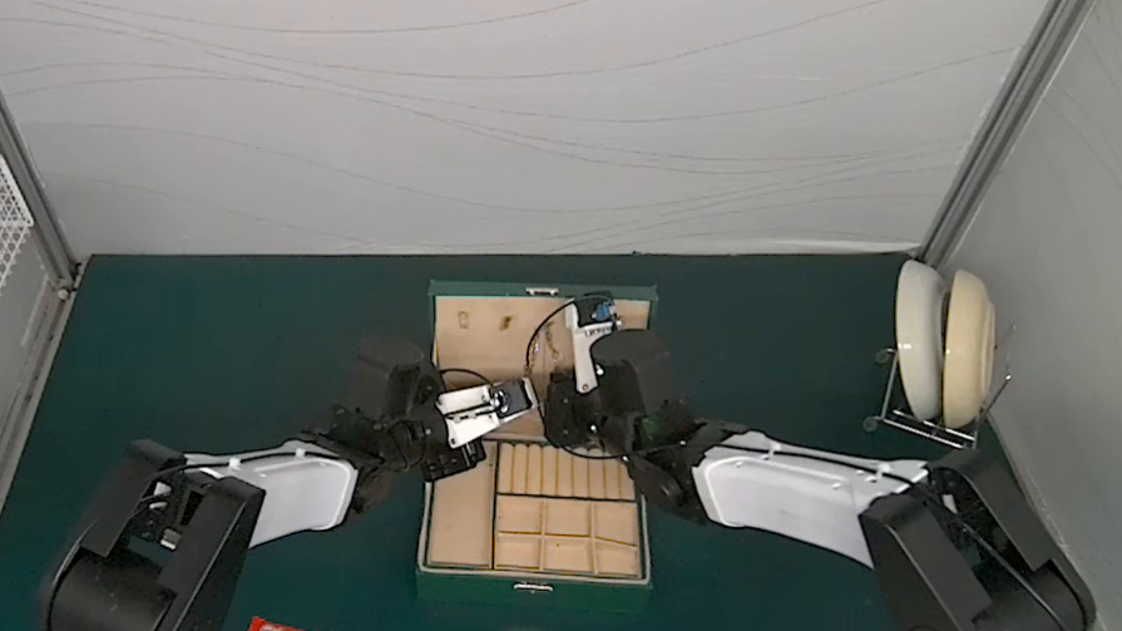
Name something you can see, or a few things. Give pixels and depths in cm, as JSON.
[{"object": "metal plate rack", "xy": [894, 414], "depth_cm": 104.0}]
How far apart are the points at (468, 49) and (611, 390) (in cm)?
47.1
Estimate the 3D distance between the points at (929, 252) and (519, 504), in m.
0.713
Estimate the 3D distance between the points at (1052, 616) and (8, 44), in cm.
108.0
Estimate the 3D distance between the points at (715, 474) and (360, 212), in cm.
66.2
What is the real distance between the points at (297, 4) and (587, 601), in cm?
69.2
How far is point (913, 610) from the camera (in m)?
0.522
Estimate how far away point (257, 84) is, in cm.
106.1
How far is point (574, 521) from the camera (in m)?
0.942
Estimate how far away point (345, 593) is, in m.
0.971
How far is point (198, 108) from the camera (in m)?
1.082
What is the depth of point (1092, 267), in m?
0.981
